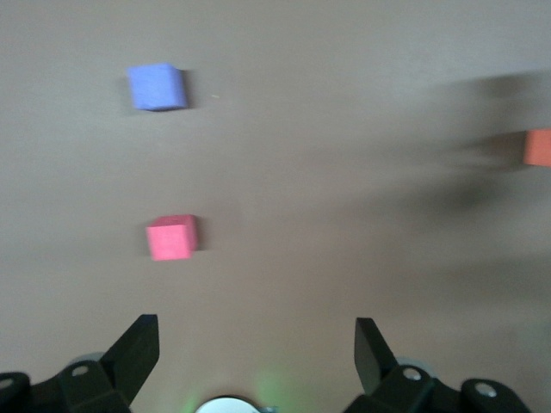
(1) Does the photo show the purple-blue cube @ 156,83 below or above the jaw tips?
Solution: Above.
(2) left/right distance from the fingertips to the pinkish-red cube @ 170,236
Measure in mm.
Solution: Left by 166 millimeters.
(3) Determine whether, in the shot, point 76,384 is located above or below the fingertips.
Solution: Below.
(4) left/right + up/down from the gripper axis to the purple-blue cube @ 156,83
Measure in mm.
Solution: Left by 168 millimeters, then up by 218 millimeters.
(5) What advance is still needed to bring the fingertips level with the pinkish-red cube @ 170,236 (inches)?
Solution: 15.0 inches.
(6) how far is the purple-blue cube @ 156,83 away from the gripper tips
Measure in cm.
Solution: 43.7 centimeters.
